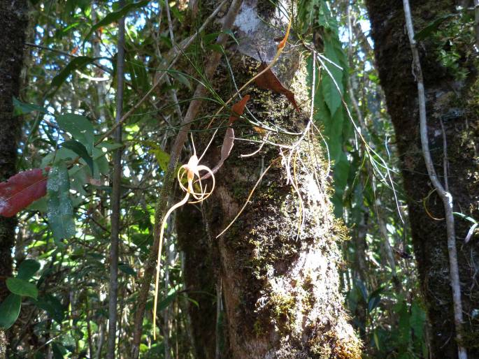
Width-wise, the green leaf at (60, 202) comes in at 3 cm.
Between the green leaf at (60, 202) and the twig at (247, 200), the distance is 24 cm.
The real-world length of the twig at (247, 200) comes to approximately 12 cm.
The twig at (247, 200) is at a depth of 84 cm.
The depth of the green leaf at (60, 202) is 86 cm.
